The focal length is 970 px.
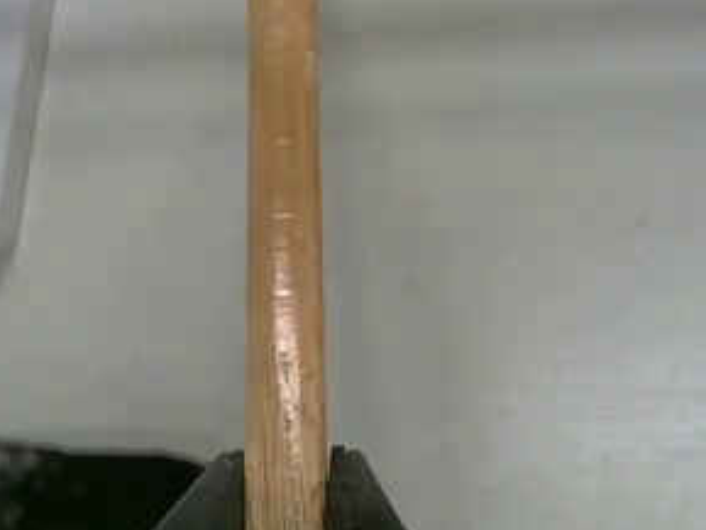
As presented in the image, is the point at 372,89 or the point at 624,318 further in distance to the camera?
the point at 372,89

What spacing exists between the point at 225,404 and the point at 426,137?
133 mm

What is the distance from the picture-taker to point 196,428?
0.360 m

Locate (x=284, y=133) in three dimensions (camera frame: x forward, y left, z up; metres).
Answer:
(0.142, 0.010, 0.019)

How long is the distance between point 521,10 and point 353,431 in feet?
0.625

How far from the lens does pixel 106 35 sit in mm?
456

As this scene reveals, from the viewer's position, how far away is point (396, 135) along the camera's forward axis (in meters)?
0.398

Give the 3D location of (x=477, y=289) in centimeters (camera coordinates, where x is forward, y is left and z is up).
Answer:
(36.2, -4.6, -1.0)

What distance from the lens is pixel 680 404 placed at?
32.8cm

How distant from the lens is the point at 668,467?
0.319m

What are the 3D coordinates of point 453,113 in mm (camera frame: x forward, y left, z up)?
(397, -40, 60)

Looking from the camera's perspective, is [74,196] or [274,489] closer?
[274,489]

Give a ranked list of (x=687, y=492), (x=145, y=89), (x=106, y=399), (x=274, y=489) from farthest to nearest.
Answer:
1. (x=145, y=89)
2. (x=106, y=399)
3. (x=687, y=492)
4. (x=274, y=489)

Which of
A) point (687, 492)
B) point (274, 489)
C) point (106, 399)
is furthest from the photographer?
point (106, 399)

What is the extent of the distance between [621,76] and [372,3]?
113 millimetres

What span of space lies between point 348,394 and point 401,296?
4.3cm

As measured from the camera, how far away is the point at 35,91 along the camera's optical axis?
44.1 centimetres

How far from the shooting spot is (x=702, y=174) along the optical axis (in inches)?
14.28

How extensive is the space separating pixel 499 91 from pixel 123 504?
0.217 meters

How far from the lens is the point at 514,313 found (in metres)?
0.355

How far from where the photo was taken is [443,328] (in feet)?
1.174

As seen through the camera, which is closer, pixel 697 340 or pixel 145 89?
pixel 697 340

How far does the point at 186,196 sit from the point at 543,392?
16.9cm
